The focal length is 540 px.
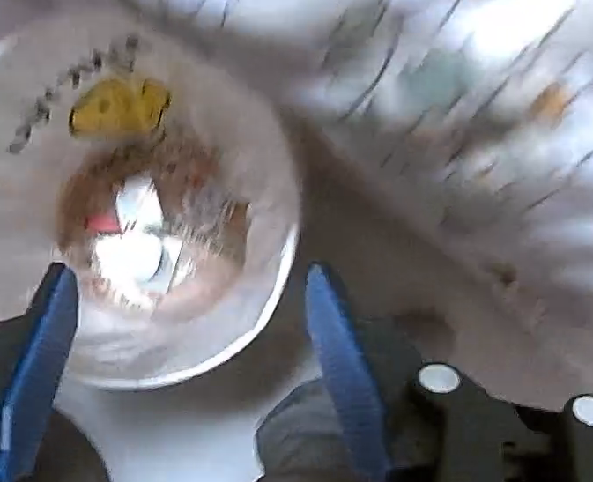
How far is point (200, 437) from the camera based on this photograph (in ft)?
1.921

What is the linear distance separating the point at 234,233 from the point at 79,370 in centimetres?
29.4

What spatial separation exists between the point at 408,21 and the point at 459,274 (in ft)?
1.701

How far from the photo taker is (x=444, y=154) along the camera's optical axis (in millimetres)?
148

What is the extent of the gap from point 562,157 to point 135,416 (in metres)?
0.562

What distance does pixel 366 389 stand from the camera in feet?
0.295

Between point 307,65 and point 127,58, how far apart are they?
28.1 cm

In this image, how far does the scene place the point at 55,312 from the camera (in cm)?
9.9

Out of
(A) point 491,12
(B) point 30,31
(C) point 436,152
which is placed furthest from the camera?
(B) point 30,31

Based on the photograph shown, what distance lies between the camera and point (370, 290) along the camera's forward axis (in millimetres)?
600

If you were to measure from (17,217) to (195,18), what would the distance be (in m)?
0.347

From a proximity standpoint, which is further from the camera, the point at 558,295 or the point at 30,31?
the point at 30,31

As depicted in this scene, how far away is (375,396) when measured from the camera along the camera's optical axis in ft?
0.283

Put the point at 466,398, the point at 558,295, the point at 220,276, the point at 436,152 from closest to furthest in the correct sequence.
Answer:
the point at 466,398
the point at 436,152
the point at 558,295
the point at 220,276

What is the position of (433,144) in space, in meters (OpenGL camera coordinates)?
(0.039, 0.026, -0.147)

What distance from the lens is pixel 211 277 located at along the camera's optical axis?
0.576 metres

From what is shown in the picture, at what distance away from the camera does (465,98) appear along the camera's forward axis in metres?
0.130

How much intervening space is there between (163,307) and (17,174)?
8.55 inches

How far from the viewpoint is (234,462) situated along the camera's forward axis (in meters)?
0.587

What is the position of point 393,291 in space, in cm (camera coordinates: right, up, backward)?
(11.0, -5.8, -60.2)

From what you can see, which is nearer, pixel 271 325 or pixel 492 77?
pixel 492 77

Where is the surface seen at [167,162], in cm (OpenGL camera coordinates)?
(-13.9, 8.5, -57.1)
